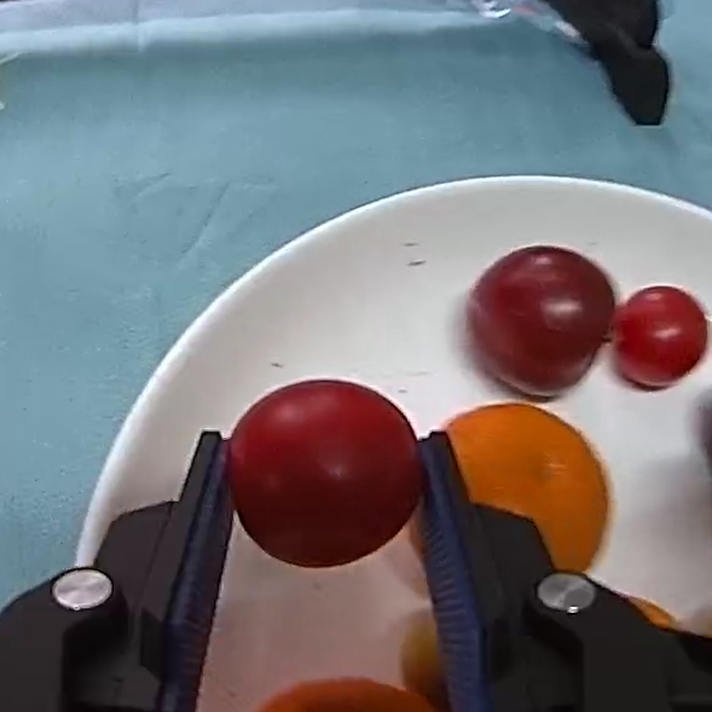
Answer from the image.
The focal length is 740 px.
- To give the red cherry tomato seen at x=323, y=468 more sideways clearance from the dark red fruit seen at x=538, y=305, which way should the red cherry tomato seen at x=323, y=468 be slid in the image, right or left?
= left
- If someone wrongly assumed the dark red fruit seen at x=538, y=305 and the red cherry tomato seen at x=323, y=468 were equally far from the camera, would they overestimate or underestimate how big the red cherry tomato seen at x=323, y=468 is compared with the dark red fruit seen at x=538, y=305?
= overestimate
- Suppose a radar at the camera lens pinged once. Would the echo off the dark red fruit seen at x=538, y=305 arrive after the echo off the red cherry tomato seen at x=323, y=468?
= yes
- Would the dark red fruit seen at x=538, y=305 have to shift left in the image to move horizontally toward the red cherry tomato seen at x=323, y=468?
= yes
